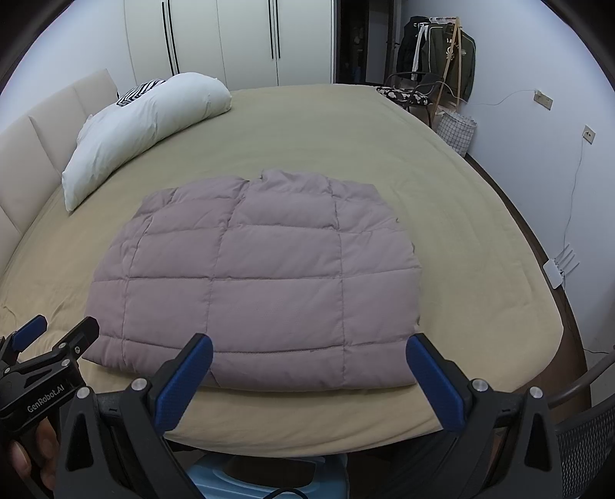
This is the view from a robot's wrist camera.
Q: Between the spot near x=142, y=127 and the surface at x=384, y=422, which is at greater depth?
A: The spot near x=142, y=127.
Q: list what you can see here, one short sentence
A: A folded mauve quilted item on a beige-covered bed, with white bedding by the headboard, white cabinets, hanging clothes, a white power strip, a blue stool and a black gripper with blue pads.
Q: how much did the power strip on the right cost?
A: Can't tell from a photo.
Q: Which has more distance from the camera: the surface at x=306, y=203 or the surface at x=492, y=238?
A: The surface at x=492, y=238.
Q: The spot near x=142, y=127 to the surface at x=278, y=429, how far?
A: Roughly 107.5cm.
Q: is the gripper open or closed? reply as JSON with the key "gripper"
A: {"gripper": "open"}
